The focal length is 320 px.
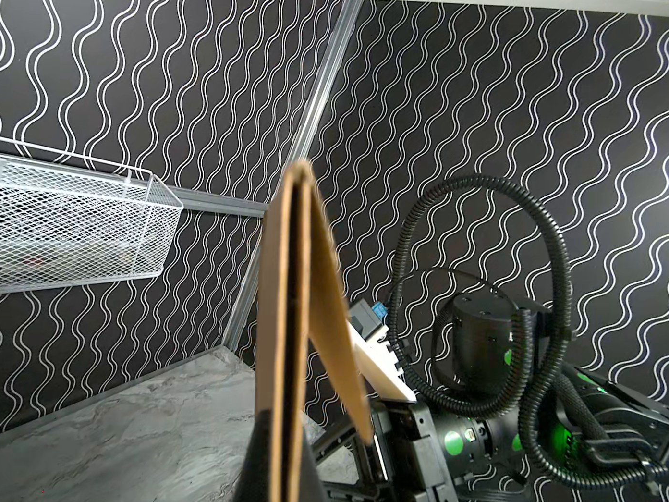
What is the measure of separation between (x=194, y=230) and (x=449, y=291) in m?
0.56

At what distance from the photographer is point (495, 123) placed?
0.70m

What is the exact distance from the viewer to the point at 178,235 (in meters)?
0.63

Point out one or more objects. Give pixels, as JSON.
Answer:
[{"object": "bag", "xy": [280, 301]}]

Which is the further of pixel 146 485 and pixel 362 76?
pixel 362 76

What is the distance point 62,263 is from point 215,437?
460mm

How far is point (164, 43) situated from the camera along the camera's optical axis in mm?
459

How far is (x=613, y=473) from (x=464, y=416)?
0.357 ft

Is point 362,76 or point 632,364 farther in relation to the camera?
point 362,76

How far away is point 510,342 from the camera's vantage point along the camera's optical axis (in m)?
0.28

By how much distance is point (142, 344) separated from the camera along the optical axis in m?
0.65

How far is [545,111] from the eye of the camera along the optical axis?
2.191 ft

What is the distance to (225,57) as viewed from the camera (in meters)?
0.57

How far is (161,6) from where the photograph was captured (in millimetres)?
434

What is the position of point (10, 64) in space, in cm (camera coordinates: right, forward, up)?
(-36.4, 30.7, 19.7)

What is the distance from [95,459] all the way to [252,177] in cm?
60.2

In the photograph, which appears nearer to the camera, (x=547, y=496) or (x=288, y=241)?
(x=288, y=241)

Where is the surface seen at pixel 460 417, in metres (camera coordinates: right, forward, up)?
(0.096, 0.273, -0.122)
